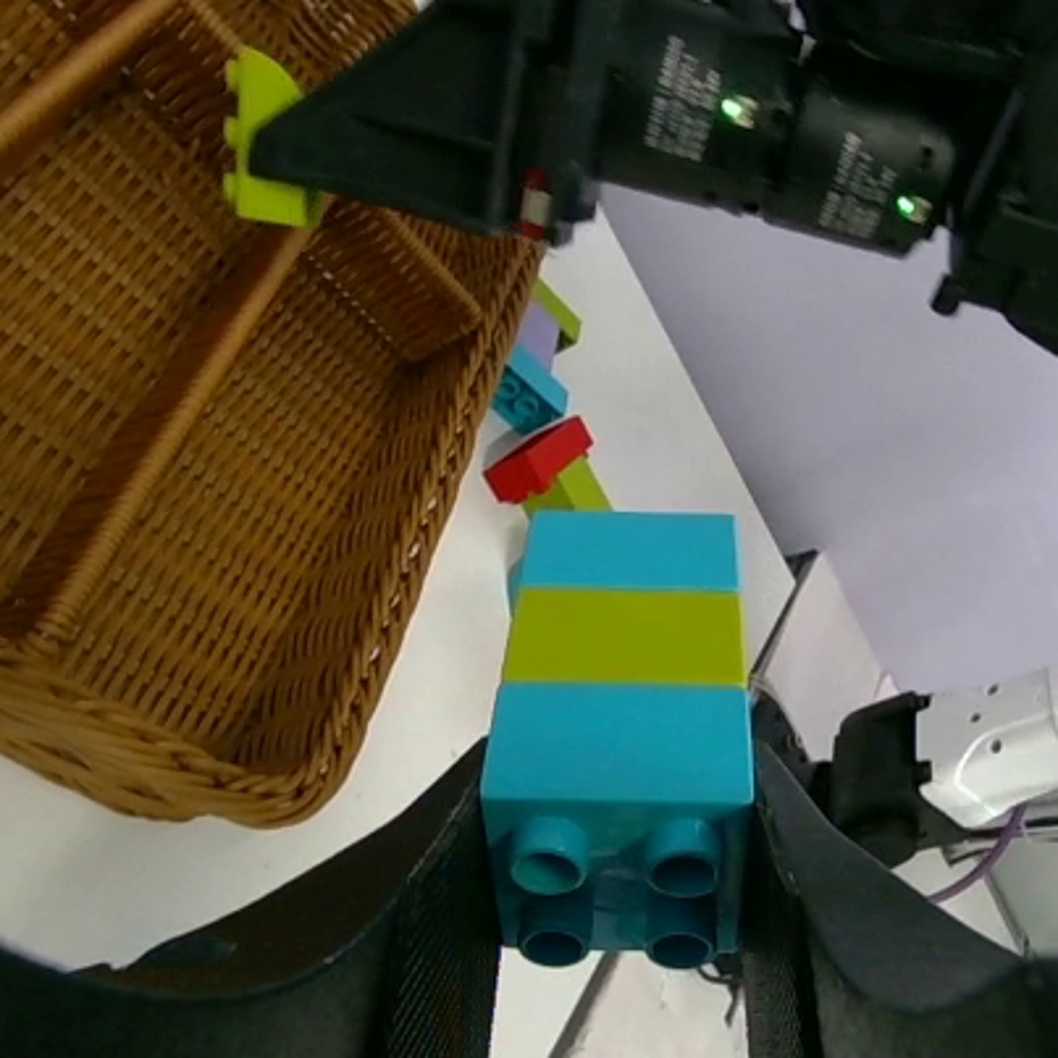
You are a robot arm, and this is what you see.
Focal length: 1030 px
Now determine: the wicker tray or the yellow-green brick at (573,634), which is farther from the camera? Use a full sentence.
Given the wicker tray and the yellow-green brick at (573,634), the farther one from the lens is the wicker tray.

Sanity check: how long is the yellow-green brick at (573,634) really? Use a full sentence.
The span of the yellow-green brick at (573,634) along its longest direction is 3.0 cm.

